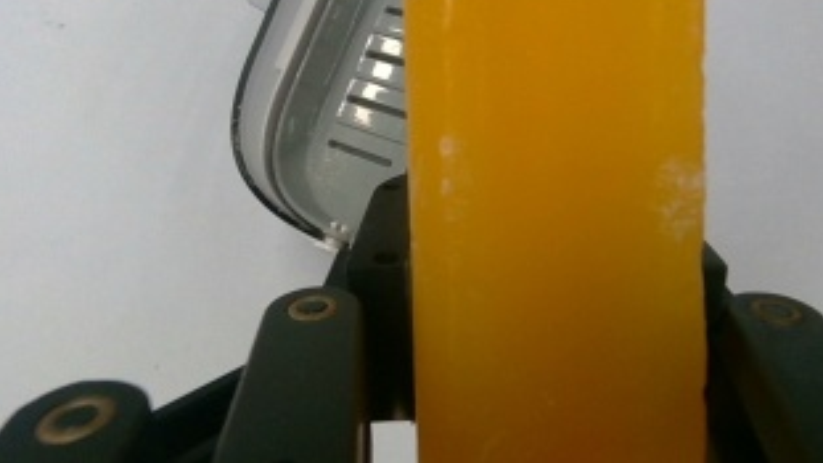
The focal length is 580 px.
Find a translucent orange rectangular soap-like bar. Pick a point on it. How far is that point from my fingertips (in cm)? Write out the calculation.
Where the fingertips would meet: at (525, 246), depth ≈ 11.2 cm
Translucent orange rectangular soap-like bar: at (554, 3), depth ≈ 6.9 cm
Forward = object depth - fingertip depth = 6.9 - 11.2 = -4.3 cm
Right of the fingertips ≈ 0.0 cm
Down from the fingertips ≈ -3.0 cm
Straight-line distance = √(forward² + right² + down²) = √((-4.3)² + 0.0² + (-3.0)²) = 5.2 cm
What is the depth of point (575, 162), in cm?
7.1
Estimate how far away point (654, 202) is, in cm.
7.2
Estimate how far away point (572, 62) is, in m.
0.07
